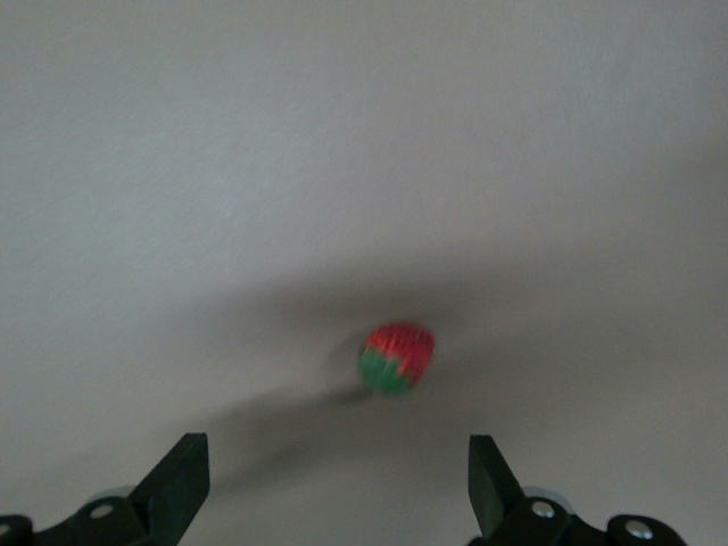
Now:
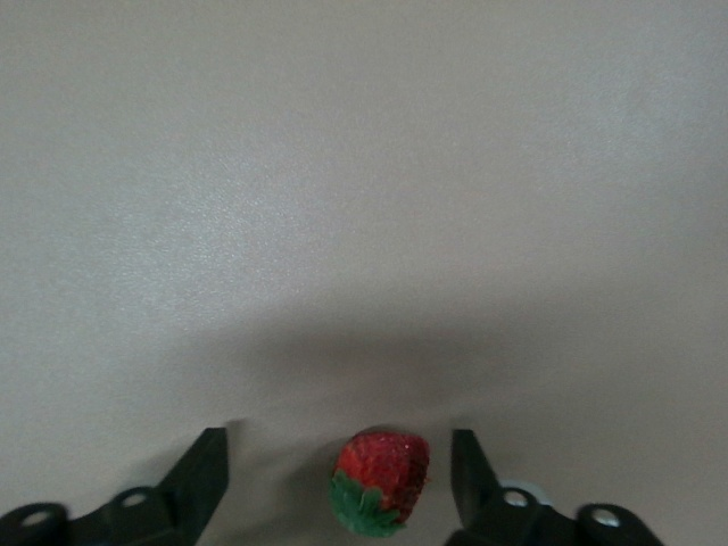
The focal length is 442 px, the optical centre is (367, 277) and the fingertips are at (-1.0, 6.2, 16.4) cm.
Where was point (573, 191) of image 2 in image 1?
[561, 148]
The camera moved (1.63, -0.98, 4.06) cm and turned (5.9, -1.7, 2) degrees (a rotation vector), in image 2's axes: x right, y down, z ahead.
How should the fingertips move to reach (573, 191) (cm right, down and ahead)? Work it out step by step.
Match in image 1: (561, 148)
Lens distortion: small
Corrected for the turn = (561, 148) rotated by (-5.9, 1.7, -2) degrees = (568, 188)
Parallax in x = 568 − 573 = -5 px, too small to triangulate
Estimated depth ≈ 17.6 cm
Right of the camera = (x − centre x) × depth ÷ focal length = (573 − 367) × 17.6 ÷ 442 = 8.2 cm
Down from the camera = (y − centre y) × depth ÷ focal length = (191 − 277) × 17.6 ÷ 442 = -3.4 cm
Offset = (right, down, depth) − fingertips = (8.2, -3.4, 17.6) − (-1.0, 6.2, 16.4) = (9.2, -9.6, 1.2) cm
Between the fingers? no
